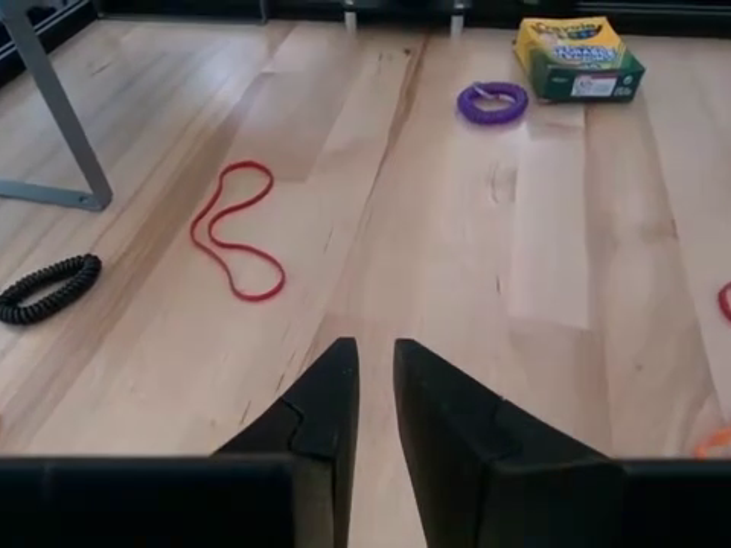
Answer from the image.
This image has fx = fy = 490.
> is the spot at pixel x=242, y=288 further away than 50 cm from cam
No
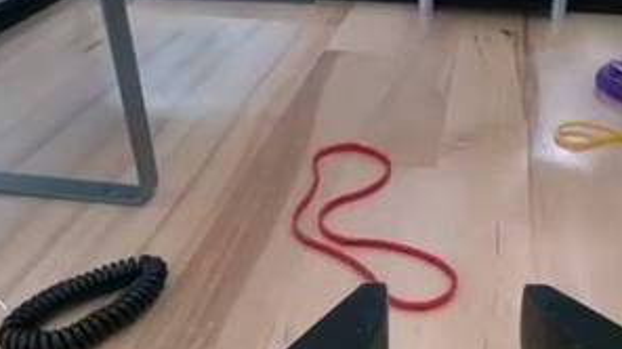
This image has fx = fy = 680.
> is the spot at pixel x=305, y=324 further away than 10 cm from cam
Yes
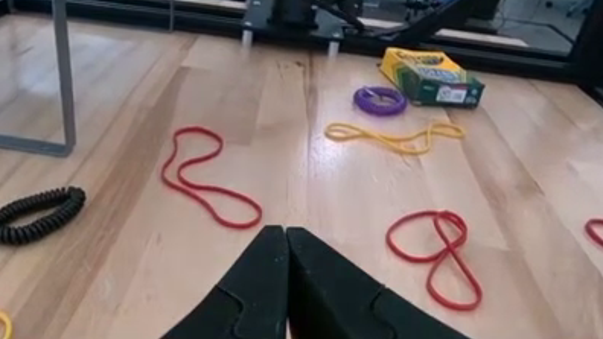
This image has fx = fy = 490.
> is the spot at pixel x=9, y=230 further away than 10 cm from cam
Yes
